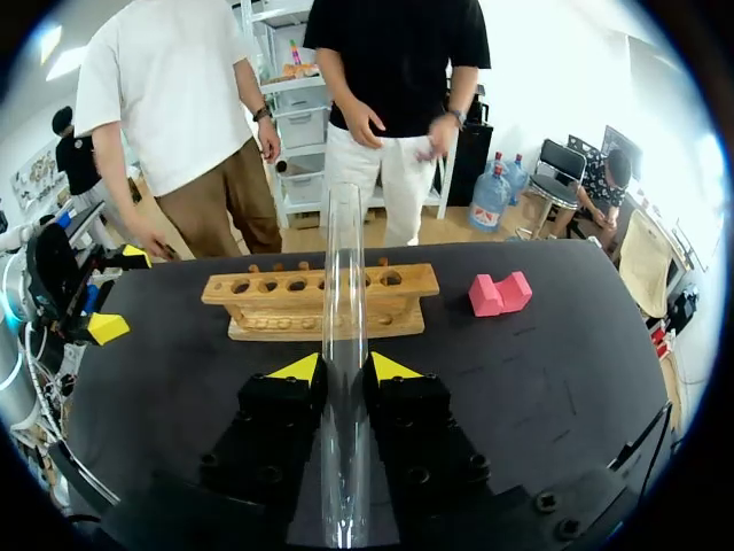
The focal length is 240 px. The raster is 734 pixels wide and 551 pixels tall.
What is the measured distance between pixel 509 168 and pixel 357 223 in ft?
6.944

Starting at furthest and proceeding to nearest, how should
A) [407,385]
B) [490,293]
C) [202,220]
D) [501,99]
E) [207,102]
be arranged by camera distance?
[501,99]
[202,220]
[207,102]
[490,293]
[407,385]

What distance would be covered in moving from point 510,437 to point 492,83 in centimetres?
221.2

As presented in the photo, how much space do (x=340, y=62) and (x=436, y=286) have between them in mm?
615

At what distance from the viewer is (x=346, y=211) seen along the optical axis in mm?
146

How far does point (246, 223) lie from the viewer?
32.97 inches

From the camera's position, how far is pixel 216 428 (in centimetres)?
19.2

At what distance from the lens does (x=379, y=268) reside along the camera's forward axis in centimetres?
23.9

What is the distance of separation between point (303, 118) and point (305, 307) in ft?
4.094

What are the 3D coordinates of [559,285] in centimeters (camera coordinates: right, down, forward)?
(36.3, 3.1, 31.1)

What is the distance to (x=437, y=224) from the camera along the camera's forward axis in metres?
1.650

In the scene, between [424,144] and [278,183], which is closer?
[424,144]

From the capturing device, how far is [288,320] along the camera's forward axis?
28.2 centimetres

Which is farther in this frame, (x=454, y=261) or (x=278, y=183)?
(x=278, y=183)

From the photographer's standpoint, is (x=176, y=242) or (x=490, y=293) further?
(x=176, y=242)

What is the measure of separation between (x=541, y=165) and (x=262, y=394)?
2.721m

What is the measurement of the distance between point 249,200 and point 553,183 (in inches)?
64.30

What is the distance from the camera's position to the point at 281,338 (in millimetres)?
273

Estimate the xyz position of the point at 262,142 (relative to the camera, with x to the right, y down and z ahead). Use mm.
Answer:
(-274, -378, 630)

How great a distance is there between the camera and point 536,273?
13.09 inches

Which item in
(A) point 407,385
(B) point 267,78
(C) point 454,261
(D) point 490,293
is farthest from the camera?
(B) point 267,78

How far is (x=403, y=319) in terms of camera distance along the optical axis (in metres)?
0.274

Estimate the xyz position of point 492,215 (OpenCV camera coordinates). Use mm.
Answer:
(978, -366, 1466)
